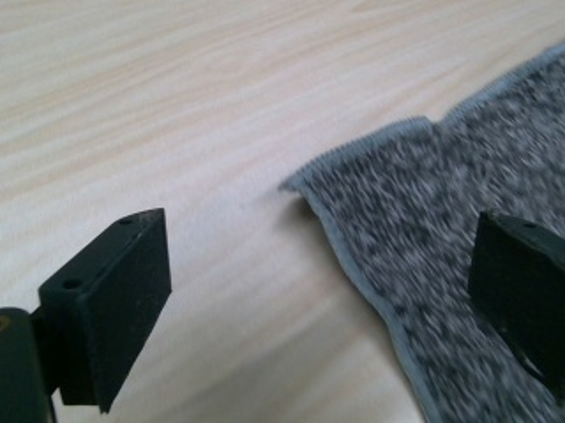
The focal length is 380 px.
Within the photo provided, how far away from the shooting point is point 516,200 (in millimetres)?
156

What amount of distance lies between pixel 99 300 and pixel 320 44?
15.9 centimetres

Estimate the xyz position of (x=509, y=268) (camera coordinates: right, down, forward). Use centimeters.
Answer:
(4.9, 1.2, 8.2)

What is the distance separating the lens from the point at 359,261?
13.8cm

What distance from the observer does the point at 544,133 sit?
6.79 inches

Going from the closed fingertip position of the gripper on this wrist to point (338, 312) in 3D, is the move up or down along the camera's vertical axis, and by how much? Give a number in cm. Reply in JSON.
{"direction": "down", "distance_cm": 2.7}

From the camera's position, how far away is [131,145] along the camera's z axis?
151 mm

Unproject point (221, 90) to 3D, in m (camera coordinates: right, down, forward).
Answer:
(-0.026, -0.052, 0.166)

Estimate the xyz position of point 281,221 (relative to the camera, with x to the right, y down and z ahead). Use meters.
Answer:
(0.000, 0.004, 0.143)

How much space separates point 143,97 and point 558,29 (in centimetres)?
22.1

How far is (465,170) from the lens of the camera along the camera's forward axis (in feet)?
0.52

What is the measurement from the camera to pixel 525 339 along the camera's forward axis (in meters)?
0.08

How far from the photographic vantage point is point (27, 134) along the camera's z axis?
14.8 cm

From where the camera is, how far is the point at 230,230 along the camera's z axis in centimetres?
14.0

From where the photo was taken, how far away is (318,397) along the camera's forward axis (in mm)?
119

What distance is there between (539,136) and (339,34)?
10.4 centimetres

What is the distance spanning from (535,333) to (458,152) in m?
0.10

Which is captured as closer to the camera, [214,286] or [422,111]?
[214,286]

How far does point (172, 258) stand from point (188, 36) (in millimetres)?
108

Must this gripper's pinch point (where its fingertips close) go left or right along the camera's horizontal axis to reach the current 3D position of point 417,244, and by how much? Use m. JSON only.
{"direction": "right", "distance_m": 0.040}

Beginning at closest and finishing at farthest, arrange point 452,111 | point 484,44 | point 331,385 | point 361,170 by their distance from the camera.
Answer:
1. point 331,385
2. point 361,170
3. point 452,111
4. point 484,44

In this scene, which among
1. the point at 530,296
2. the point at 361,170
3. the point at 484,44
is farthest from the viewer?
the point at 484,44

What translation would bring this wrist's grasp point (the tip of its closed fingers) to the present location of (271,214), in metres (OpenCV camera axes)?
(-0.015, -0.007, 0.030)

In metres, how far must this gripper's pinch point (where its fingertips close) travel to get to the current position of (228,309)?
0.04

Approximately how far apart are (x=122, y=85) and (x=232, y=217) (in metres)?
0.08

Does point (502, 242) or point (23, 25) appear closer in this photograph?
point (502, 242)

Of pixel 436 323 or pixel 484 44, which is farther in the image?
pixel 484 44
